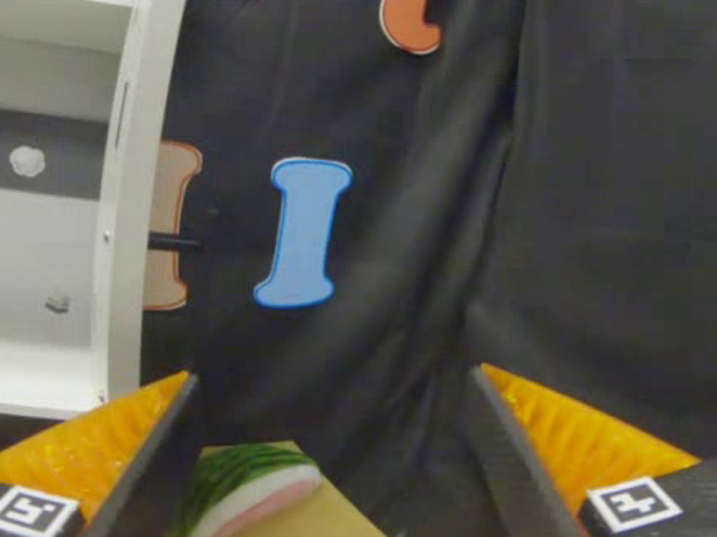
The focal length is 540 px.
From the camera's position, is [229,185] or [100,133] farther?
[229,185]

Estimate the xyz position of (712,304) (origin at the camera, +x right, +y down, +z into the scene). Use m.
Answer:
(0.613, 0.106, 0.772)

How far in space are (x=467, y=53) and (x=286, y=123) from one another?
0.464 metres

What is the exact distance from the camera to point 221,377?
98.1cm

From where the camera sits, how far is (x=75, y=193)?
66.6 cm

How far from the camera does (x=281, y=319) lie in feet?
3.326

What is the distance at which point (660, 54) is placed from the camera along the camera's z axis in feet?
2.726

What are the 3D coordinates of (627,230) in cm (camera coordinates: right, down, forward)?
(51.2, -5.8, 90.8)

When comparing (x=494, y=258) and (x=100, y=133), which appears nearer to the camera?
(x=100, y=133)

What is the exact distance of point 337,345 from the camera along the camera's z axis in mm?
1076

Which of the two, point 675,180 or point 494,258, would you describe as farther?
point 494,258

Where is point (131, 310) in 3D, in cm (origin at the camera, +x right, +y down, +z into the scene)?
(-10.2, 2.6, 22.4)

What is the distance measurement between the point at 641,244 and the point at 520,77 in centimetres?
53.4

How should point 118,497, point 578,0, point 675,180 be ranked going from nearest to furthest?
point 118,497 < point 675,180 < point 578,0

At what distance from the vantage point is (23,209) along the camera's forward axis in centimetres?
63.3

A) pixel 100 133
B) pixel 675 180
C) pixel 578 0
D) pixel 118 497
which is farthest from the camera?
pixel 578 0

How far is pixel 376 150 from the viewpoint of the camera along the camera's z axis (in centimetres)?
99.9

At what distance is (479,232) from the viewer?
3.804 ft

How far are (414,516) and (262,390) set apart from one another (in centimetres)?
68.7

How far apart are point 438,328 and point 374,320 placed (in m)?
0.180

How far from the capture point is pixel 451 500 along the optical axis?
1.246 meters

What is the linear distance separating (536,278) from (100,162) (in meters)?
0.865

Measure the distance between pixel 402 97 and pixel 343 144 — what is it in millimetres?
175
